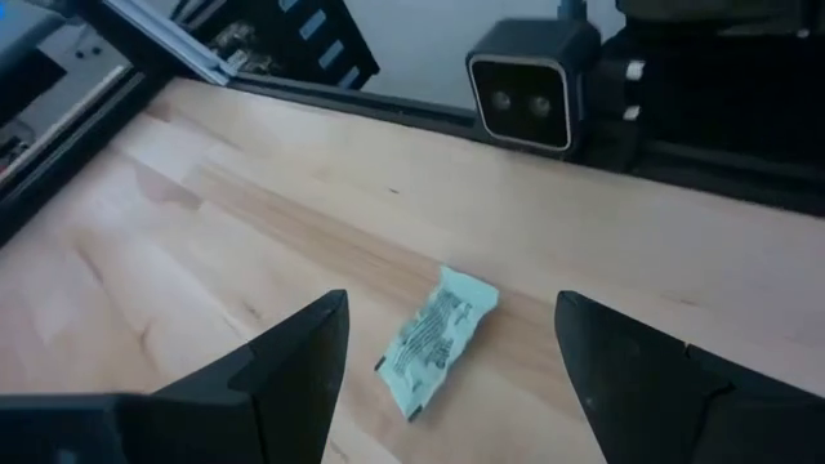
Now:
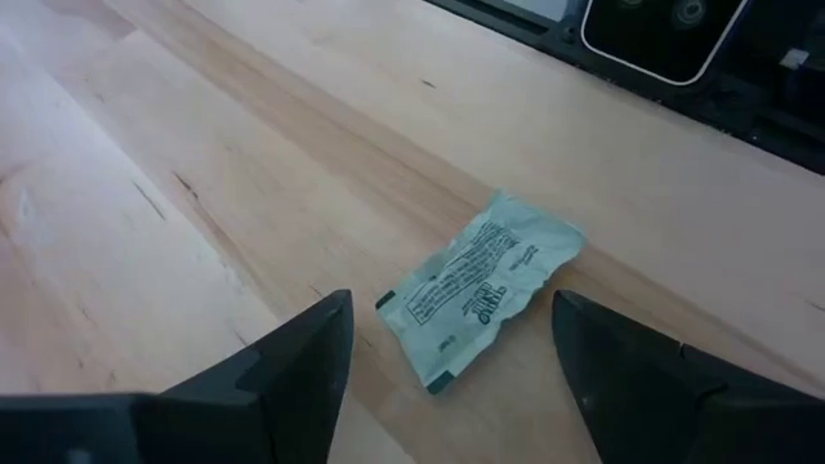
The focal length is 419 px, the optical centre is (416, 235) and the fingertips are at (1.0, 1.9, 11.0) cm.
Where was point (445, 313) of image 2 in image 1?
[414, 365]
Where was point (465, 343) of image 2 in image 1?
[428, 384]
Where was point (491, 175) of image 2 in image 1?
[443, 254]
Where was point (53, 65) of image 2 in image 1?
[159, 240]
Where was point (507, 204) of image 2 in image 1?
[452, 276]
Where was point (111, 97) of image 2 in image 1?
[199, 256]
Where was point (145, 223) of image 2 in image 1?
[228, 342]
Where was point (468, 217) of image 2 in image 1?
[429, 289]
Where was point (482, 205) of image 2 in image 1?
[437, 279]
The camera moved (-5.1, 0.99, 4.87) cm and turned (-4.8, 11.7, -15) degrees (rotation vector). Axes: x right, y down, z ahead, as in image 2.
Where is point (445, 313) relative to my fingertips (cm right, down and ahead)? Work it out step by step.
Same point in image 1: (414, 365)
Lens distortion: small
With the camera's turn undone = (414, 365) rotated by (4.8, -11.7, 15) degrees = (299, 315)
Shift in x = 299 − 445 = -146 px
Pixels from centre = 299 − 416 = -117 px
Depth = (focal length × move right − pixels from centre × move ahead) / shift = (419 × (-5.1) − (-117) × 4.87) / (-146) = (-2136.9 − (-569.79)) / (-146) = -1567.11 / (-146) = 10.7 cm
Right of the camera = (x − centre x) × depth / focal length = (445 − 416) × 10.7 / 419 = 0.7 cm
Down from the camera = (y − centre y) × depth / focal length = (313 − 235) × 10.7 / 419 = 2.0 cm
From the fingertips = (right, down, depth) − fingertips = (0.7, 2.0, 10.7) − (1.0, 1.9, 11.0) = (-0.3, 0.1, -0.3) cm
Would the fingertips close on that exact spot? yes
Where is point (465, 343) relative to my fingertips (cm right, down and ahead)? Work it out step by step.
Same point in image 1: (428, 384)
Lens distortion: small
With the camera's turn undone = (428, 384) rotated by (4.8, -11.7, 15) degrees = (309, 336)
Shift in x = 309 − 465 = -156 px
Pixels from centre = 309 − 416 = -107 px
Depth = (focal length × move right − pixels from centre × move ahead) / shift = (419 × (-5.1) − (-107) × 4.87) / (-156) = (-2136.9 − (-521.09)) / (-156) = -1615.81 / (-156) = 10.4 cm
Right of the camera = (x − centre x) × depth / focal length = (465 − 416) × 10.4 / 419 = 1.2 cm
Down from the camera = (y − centre y) × depth / focal length = (343 − 235) × 10.4 / 419 = 2.7 cm
From the fingertips = (right, down, depth) − fingertips = (1.2, 2.7, 10.4) − (1.0, 1.9, 11.0) = (0.2, 0.8, -0.6) cm
Would the fingertips close on that exact spot? yes
